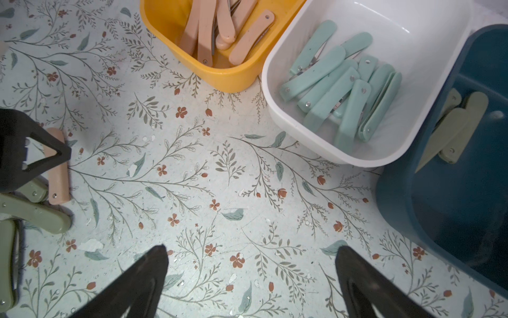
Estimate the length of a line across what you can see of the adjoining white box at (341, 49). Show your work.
Actual size: about 16.5 cm
Endpoints: (291, 23), (435, 98)
Apparent size = sqrt((435 - 291)^2 + (98 - 23)^2) = 162 px
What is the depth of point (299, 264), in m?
0.218
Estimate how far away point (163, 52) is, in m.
0.276
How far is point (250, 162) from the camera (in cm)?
24.2
